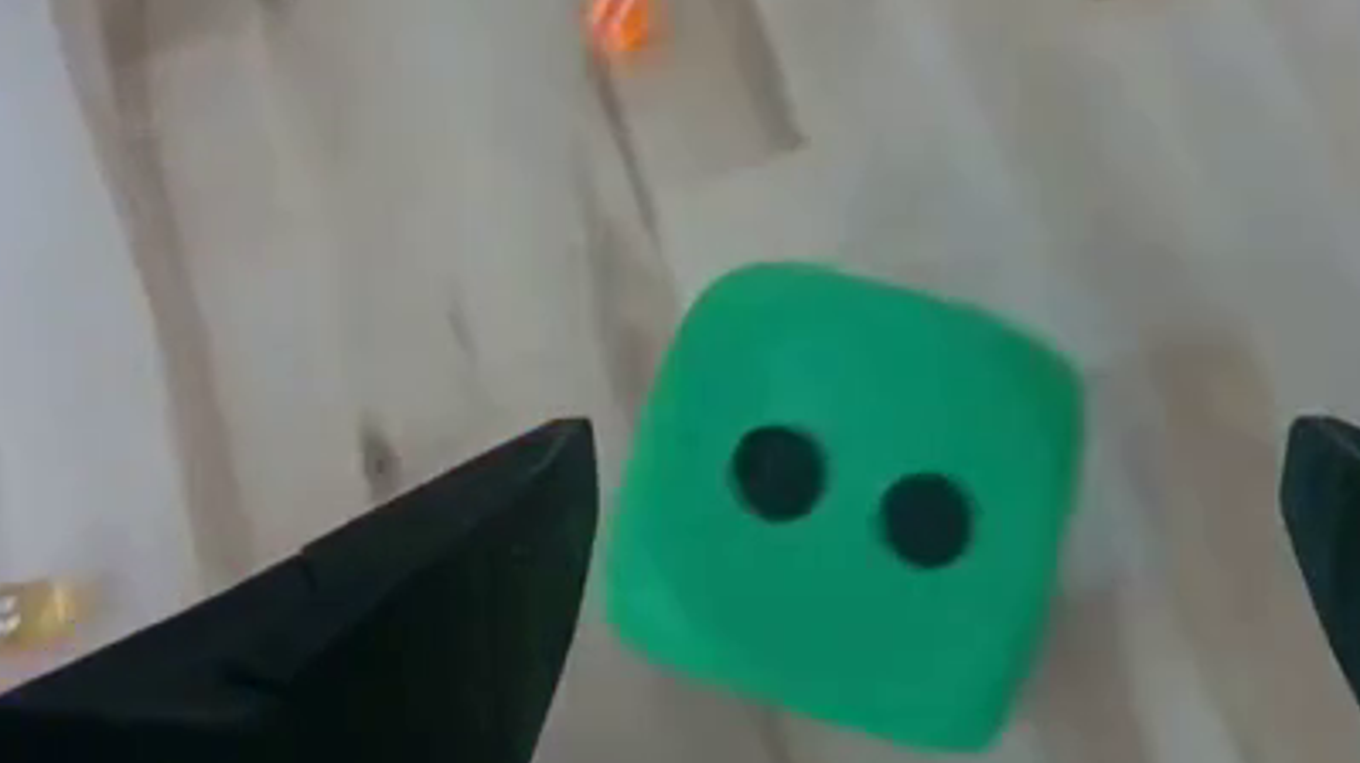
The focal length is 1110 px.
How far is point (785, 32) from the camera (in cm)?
30.4
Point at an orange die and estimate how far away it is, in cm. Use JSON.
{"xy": [622, 5], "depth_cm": 30.0}
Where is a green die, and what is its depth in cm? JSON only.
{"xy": [857, 441], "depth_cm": 19.5}
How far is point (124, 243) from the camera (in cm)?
29.0
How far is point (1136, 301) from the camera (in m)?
0.28
